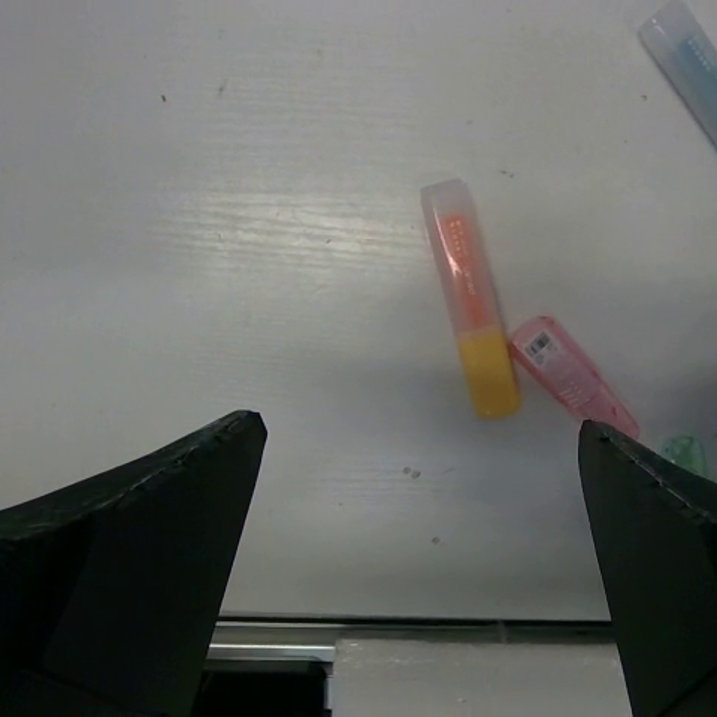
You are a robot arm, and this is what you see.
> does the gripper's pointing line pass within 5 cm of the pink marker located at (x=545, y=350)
no
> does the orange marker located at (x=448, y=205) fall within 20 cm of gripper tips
yes
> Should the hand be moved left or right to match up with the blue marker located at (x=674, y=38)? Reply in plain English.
Right, I think.
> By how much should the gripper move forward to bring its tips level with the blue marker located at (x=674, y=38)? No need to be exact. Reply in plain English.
21 cm ahead.
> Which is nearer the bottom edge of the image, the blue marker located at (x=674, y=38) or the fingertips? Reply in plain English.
The fingertips are closer to the bottom edge than the blue marker located at (x=674, y=38).
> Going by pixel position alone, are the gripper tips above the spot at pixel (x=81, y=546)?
Yes.
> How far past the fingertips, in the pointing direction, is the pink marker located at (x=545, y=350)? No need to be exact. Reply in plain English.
The pink marker located at (x=545, y=350): 11 cm.
